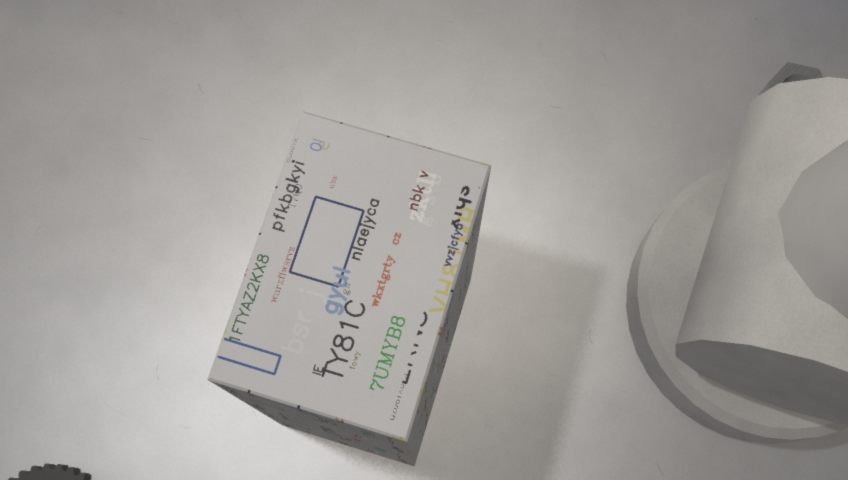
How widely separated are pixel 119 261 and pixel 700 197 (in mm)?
260

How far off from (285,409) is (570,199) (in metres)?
0.21

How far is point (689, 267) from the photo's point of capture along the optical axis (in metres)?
0.45

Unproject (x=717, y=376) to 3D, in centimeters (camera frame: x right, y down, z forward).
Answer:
(11.2, 5.2, 41.0)

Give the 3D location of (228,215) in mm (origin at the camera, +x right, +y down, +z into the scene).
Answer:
(-90, -11, 496)

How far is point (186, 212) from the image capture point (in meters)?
0.50

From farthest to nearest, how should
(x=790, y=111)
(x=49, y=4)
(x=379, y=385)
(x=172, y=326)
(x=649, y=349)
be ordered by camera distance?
(x=49, y=4), (x=172, y=326), (x=649, y=349), (x=790, y=111), (x=379, y=385)

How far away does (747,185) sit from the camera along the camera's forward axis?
0.38 metres

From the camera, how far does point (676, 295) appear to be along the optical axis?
450mm

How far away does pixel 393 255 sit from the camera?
31.9 cm

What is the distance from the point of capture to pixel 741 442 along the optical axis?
46.9cm

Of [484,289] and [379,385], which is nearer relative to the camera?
[379,385]

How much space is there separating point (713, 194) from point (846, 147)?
13.0cm

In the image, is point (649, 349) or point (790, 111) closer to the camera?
point (790, 111)

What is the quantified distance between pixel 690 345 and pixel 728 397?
0.242 ft

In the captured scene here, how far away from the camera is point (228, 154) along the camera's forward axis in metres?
0.50

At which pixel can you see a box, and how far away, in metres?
[355,287], 0.317 metres

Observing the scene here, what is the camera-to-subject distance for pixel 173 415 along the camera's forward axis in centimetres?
47.3
